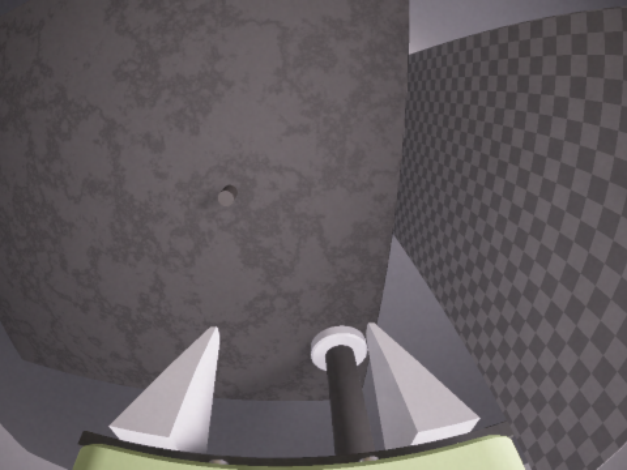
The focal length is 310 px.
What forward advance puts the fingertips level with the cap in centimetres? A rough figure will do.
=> Around 24 cm to go.
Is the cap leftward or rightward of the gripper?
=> I'd say left.
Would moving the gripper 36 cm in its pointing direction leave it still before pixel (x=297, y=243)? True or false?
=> False
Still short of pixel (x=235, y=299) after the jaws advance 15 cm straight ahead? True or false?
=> True
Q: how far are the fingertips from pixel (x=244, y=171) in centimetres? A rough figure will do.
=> 27 cm away.
